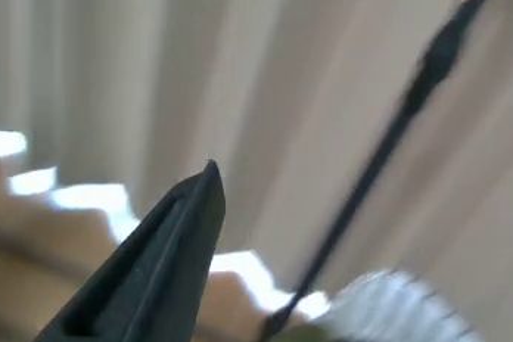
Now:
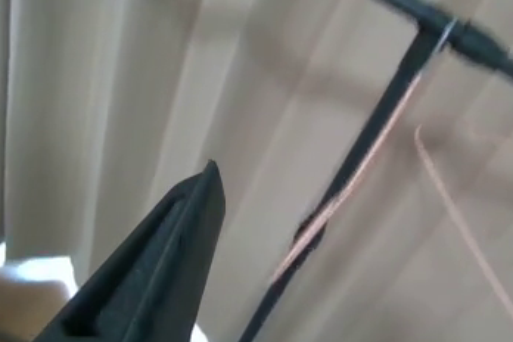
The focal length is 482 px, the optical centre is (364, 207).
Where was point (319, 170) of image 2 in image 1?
[411, 43]
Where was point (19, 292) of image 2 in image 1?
[60, 220]
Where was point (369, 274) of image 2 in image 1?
[460, 189]
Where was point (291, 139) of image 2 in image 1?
[380, 0]
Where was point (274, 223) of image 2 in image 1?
[352, 123]
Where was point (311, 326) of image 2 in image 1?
[387, 259]
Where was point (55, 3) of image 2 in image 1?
out of view
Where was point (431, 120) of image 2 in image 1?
out of view
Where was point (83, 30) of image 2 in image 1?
out of view
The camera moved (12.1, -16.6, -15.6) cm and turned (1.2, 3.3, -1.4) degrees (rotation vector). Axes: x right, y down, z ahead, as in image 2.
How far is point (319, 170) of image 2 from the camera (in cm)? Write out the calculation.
Match in image 1: (411, 43)
Lens distortion: small
With the camera's turn undone = (411, 43) rotated by (-1.2, -3.3, 1.4) degrees = (387, 56)
Parallax in y = 56 − 170 = -114 px
Pixels from centre = 56 − 207 = -151 px
Depth = (focal length × move down − pixels from centre × move ahead) ÷ parallax = (482 × (-16.6) − (-151) × (-15.6)) ÷ (-114) = (-8001.2 − 2355.6) ÷ (-114) = -10356.8 ÷ (-114) = 90.8 cm
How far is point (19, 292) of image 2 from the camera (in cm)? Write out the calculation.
Match in image 1: (60, 220)
Lens distortion: too large to triangulate
Depth by eye ≈ 108.9 cm
